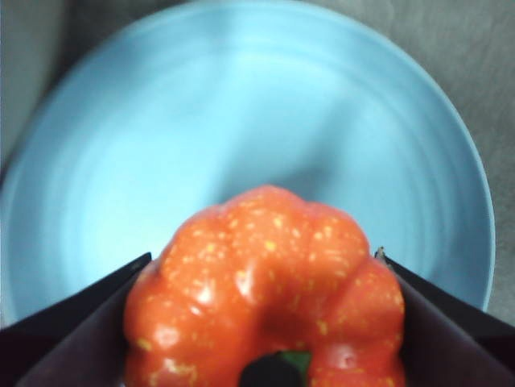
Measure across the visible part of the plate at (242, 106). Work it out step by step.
Actual size ≈ 19.3 cm
Edges: (11, 164), (476, 151)
Size in the image = √((476 - 11)² + (164 - 151)²) = 465 px
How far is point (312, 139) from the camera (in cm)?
17.7
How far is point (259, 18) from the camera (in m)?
0.159
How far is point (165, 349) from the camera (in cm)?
7.8
